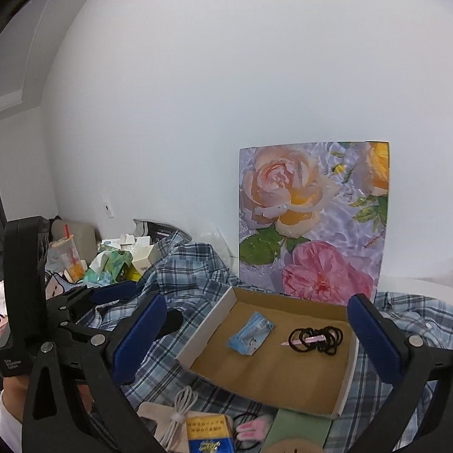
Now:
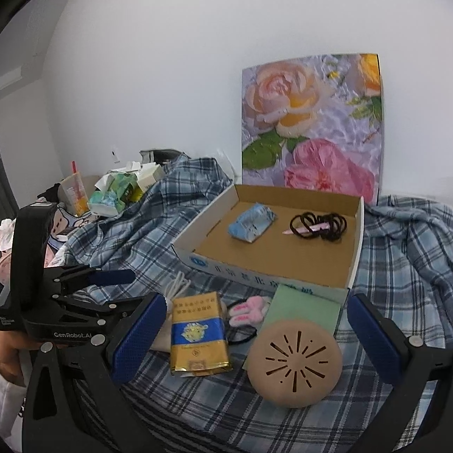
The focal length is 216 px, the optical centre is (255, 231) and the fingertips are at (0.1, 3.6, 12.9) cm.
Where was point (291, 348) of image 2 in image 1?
out of view
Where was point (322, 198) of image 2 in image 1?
[320, 307]
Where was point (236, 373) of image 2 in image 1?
out of view
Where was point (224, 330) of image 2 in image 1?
[234, 445]
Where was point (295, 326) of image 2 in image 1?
[292, 445]
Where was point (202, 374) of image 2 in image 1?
out of view
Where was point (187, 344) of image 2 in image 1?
out of view
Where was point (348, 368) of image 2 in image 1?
out of view
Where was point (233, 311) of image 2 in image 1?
[240, 429]
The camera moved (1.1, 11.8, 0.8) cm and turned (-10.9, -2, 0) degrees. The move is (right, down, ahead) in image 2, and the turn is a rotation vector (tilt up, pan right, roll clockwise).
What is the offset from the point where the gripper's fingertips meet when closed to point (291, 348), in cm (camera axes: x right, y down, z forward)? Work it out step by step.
In image 1: out of view, so can't triangulate
Depth by eye ≈ 15.9 cm
Right of the camera ≈ 3.0 cm
Down from the camera ≈ 9.7 cm
Offset = (right, down, depth) − fingertips = (3.0, 9.7, 15.9) − (0.1, 3.6, 12.9) = (2.9, 6.1, 3.0) cm
Would the fingertips close on that exact spot? no
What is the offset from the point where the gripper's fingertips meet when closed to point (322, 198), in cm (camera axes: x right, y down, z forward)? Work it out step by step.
In image 1: (320, 307)
Lens distortion: too large to triangulate
Depth by eye ≈ 34.0 cm
Right of the camera ≈ 11.1 cm
Down from the camera ≈ -5.5 cm
Offset = (right, down, depth) − fingertips = (11.1, -5.5, 34.0) − (0.1, 3.6, 12.9) = (11.0, -9.1, 21.1) cm
Would the fingertips close on that exact spot? no
